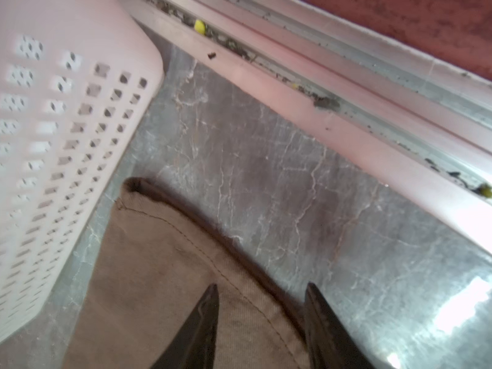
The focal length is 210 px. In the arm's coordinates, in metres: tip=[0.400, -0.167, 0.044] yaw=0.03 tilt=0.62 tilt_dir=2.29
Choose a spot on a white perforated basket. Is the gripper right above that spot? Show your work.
White perforated basket: pixel (64, 77)
Going straight down, the gripper lands at: (277, 271)
Offset right in the image ≈ -0.075 m
Offset up in the image ≈ 0.093 m
Image right, in the arm's axes = (cos(yaw), sin(yaw)) = (cos(0.03), sin(0.03)) = (1.000, 0.030)
Image up, in the arm's axes = (-sin(yaw), cos(yaw)) = (-0.030, 1.000)
Move = offset right × image right + offset up × image up = -0.075 × (1.000, 0.030) + 0.093 × (-0.030, 1.000) = (-0.078, 0.091) m
Goal = tip + move = (0.400, -0.167) + (-0.078, 0.091) = (0.322, -0.076) m
Length of the move = √((-0.078)² + 0.091²) = 0.120 m
Lined up (within 0.02 m)? 0.120 ≥ 0.02, so no
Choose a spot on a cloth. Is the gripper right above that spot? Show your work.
Cloth: pixel (160, 260)
Going straight down, the gripper lands at: (277, 271)
Offset right in the image ≈ -0.084 m
Offset up in the image ≈ -0.003 m
Image right, in the arm's axes = (cos(yaw), sin(yaw)) = (cos(0.03), sin(0.03)) = (1.000, 0.030)
Image up, in the arm's axes = (-sin(yaw), cos(yaw)) = (-0.030, 1.000)
Move = offset right × image right + offset up × image up = -0.084 × (1.000, 0.030) + (-0.003) × (-0.030, 1.000) = (-0.084, -0.006) m
Goal = tip + move = (0.400, -0.167) + (-0.084, -0.006) = (0.316, -0.173) m
Length of the move = √((-0.084)² + (-0.006)²) = 0.084 m
Lined up (within 0.02 m)? 0.084 ≥ 0.02, so no
